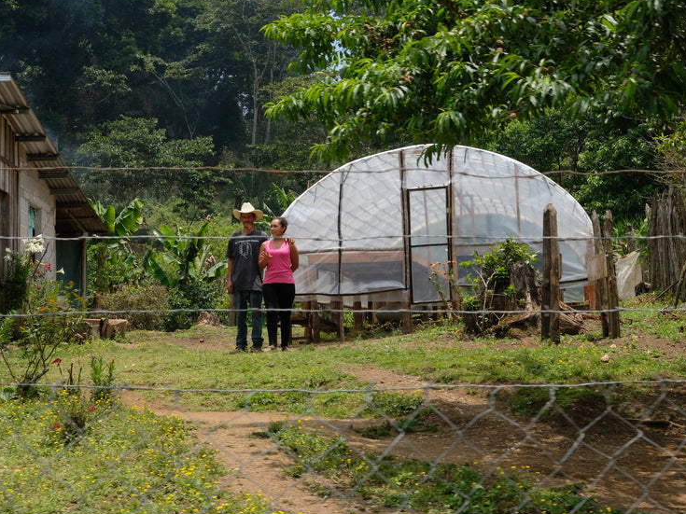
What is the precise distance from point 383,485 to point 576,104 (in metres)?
2.59

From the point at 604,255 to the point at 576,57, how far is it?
14.9 ft

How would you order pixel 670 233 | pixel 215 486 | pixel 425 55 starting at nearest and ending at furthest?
pixel 215 486
pixel 425 55
pixel 670 233

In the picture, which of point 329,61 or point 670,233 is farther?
point 670,233

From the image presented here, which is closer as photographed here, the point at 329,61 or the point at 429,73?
the point at 429,73

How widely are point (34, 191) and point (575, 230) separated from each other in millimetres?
9614

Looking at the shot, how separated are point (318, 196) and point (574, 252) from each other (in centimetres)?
451

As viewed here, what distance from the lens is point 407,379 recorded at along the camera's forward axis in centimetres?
750

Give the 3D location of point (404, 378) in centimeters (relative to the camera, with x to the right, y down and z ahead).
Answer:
(60, 118, 756)

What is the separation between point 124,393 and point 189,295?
10.1m

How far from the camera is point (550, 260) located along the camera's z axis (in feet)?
30.1

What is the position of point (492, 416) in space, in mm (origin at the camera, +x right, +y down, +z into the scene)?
(1176, 1256, 6105)

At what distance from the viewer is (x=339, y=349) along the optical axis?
981 cm

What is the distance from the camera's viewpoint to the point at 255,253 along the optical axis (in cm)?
986

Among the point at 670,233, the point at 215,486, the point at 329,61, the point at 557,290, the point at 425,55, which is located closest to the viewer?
the point at 215,486

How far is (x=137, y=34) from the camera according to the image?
3918 cm

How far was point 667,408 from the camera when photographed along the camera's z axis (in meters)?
6.05

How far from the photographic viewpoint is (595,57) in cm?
501

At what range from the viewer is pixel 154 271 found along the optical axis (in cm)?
1700

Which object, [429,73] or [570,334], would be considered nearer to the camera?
[429,73]

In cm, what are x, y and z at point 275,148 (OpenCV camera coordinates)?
(-290, -467, 3356)

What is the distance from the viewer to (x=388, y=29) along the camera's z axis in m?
6.66

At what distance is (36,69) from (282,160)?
40.6 ft
